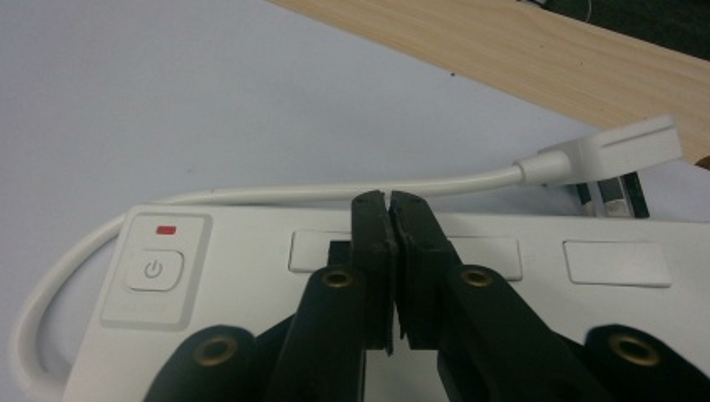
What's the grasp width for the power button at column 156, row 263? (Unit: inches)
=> 0.7 inches.
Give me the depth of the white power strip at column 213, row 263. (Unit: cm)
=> 11.9 centimetres.
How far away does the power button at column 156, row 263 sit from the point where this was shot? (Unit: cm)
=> 11.8 centimetres.
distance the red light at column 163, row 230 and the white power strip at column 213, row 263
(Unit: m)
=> 0.022 metres.
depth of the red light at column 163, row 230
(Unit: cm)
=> 12.3 centimetres.
